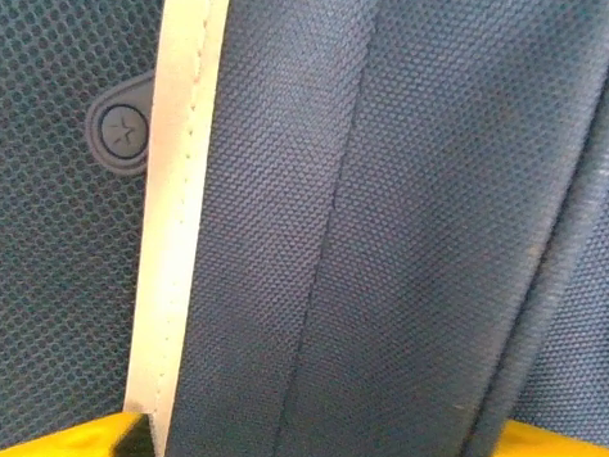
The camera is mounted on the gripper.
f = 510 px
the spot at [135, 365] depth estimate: 8.9cm
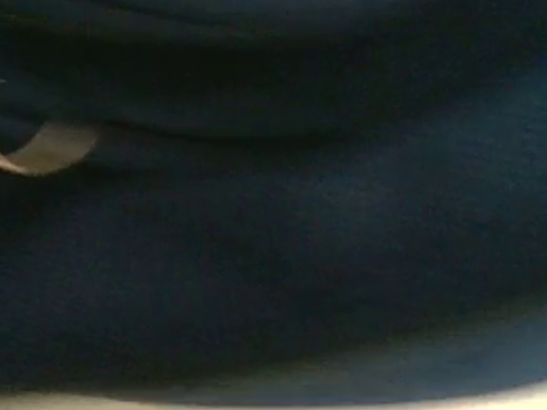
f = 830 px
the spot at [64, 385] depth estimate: 10.5cm
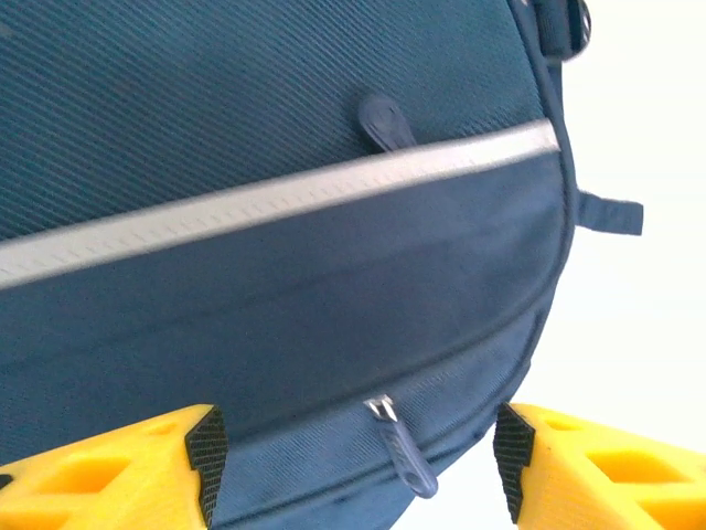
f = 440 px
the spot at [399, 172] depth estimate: 12.7cm
